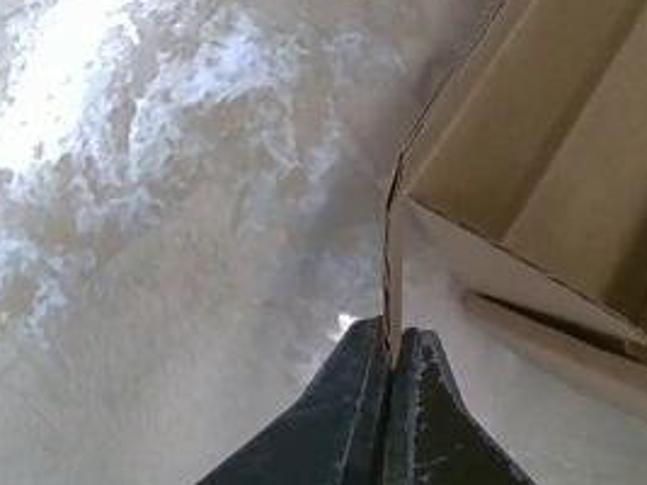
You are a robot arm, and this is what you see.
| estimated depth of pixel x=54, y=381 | 23.0 cm |
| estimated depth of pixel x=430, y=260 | 24.7 cm |
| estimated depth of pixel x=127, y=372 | 23.3 cm |
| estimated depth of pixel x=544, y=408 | 25.7 cm |
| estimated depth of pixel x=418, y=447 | 9.4 cm |
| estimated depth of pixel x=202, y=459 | 23.8 cm |
